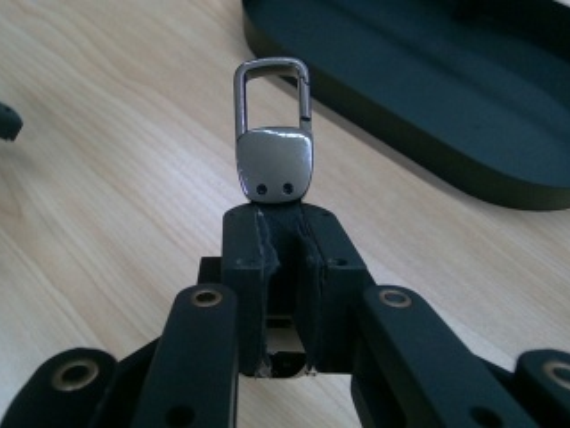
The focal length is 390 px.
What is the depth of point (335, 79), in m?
0.250
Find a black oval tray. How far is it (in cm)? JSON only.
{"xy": [478, 82], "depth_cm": 27.8}
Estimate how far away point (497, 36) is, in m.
0.296
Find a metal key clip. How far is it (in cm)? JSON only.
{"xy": [273, 147], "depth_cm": 11.1}
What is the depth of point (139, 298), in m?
0.222
